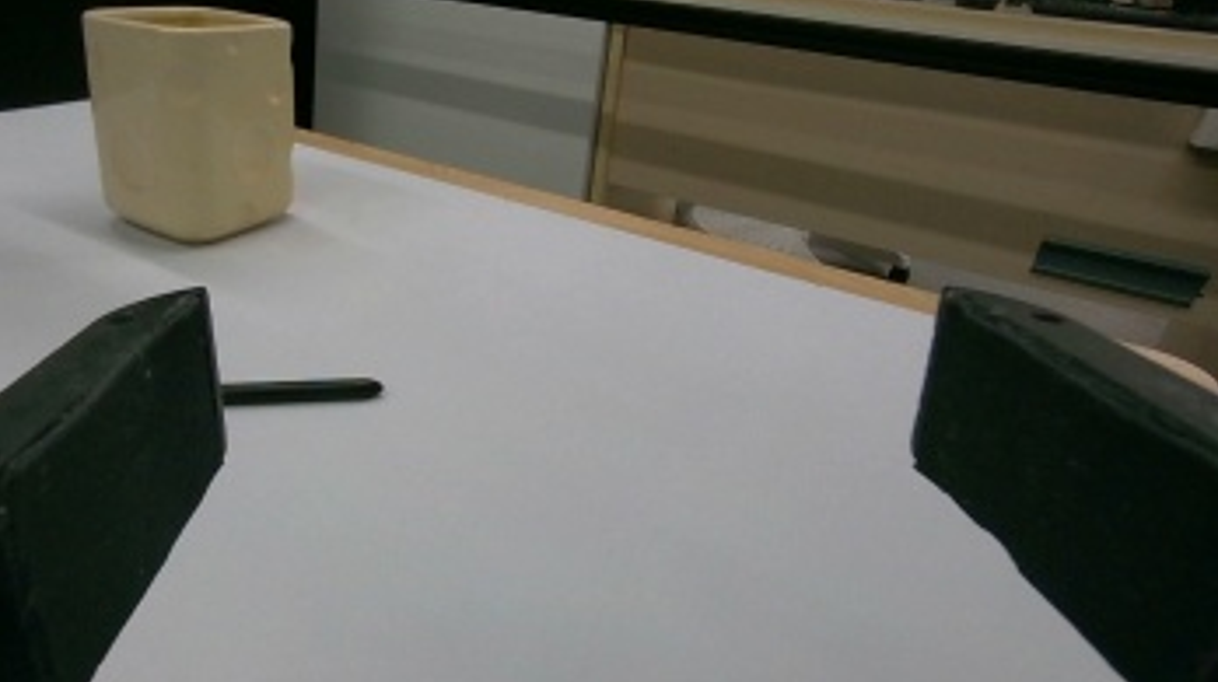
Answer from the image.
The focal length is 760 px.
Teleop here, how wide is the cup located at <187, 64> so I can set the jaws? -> 0.096 m
